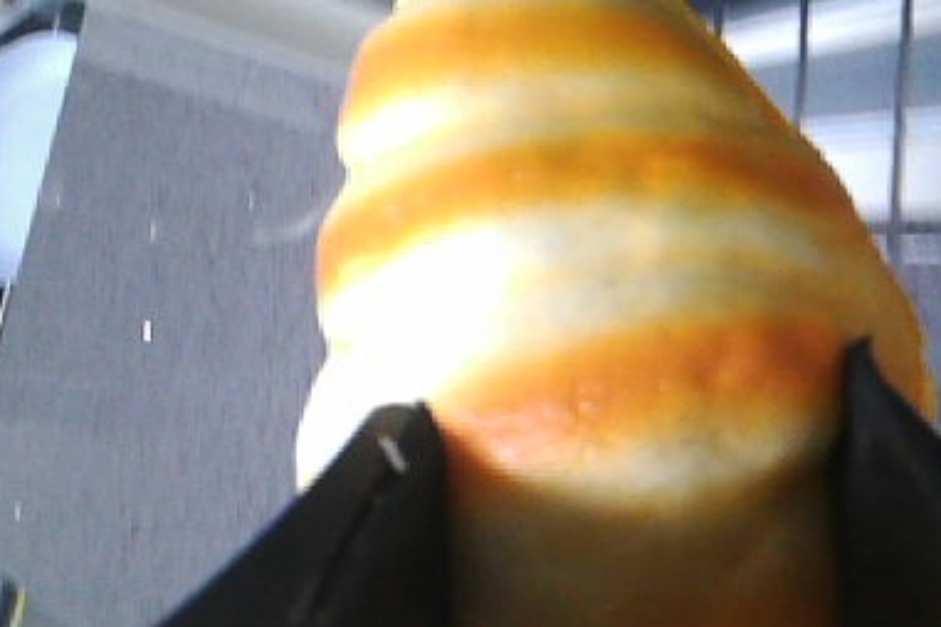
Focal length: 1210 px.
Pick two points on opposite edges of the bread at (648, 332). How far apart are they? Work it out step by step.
True size ≈ 5.7 cm
Edge pixels: (318, 295), (922, 363)
Size in the image = √((922 - 318)² + (363 - 295)²) = 608 px
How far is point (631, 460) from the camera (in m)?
0.092
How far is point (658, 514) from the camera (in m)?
0.091
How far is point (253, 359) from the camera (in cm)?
56.3
